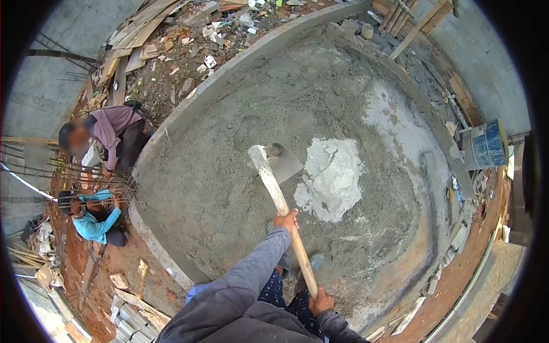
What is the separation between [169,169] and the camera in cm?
134.3

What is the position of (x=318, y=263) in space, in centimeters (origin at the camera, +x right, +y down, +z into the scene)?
(38.1, 66.8, 120.0)

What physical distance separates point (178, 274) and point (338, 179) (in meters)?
1.34

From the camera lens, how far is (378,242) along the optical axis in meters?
1.14

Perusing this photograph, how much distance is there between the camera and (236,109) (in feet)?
4.42

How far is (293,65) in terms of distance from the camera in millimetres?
1351

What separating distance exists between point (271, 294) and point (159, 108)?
1.69 meters

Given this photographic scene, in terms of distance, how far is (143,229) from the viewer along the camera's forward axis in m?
1.11

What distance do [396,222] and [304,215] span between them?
774mm

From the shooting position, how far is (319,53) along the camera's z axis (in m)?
1.39

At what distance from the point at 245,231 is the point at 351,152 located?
975mm

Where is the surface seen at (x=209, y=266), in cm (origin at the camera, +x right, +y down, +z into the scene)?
(-49.0, 74.0, 125.0)

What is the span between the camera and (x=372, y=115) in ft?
4.38

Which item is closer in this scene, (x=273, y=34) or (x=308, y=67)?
(x=273, y=34)

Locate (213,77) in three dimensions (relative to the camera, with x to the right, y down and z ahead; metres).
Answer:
(-0.420, -0.762, 1.147)

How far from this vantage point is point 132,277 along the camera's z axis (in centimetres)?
133.4

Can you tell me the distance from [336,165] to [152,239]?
57.56 inches

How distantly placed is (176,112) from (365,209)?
1577 millimetres

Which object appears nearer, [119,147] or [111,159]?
[111,159]

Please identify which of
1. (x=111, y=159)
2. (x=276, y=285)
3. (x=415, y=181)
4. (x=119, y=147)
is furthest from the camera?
(x=415, y=181)

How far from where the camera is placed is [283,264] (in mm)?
994

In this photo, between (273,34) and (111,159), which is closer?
(111,159)

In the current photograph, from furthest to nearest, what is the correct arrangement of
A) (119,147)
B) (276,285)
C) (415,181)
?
(415,181)
(119,147)
(276,285)
